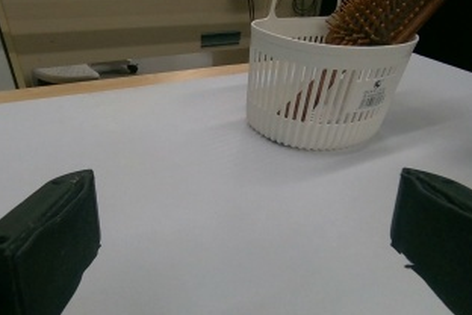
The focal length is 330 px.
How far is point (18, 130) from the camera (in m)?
0.323
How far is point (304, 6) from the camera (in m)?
1.644
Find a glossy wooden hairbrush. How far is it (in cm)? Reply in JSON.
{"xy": [386, 9], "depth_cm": 31.4}
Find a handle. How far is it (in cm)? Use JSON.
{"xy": [274, 3], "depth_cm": 32.0}
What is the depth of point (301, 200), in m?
0.256
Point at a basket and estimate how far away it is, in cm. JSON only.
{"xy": [321, 88], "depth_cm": 27.4}
